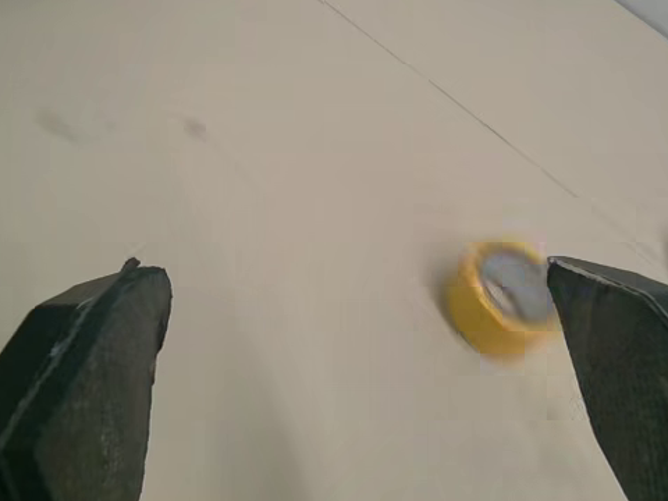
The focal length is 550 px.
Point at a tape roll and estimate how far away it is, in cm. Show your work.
Position in the image: (501, 309)
Edges: (486, 242), (511, 355)
Apparent span = √((511 − 486)² + (355 − 242)²) = 116 px
Actual span ≈ 4.3 cm
Distance from the camera = focal length × actual span ÷ apparent span = 550 × 4.3 ÷ 116 = 20.4 cm
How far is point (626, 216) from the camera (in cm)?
30.5
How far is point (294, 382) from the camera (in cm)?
16.1
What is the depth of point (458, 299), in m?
0.204
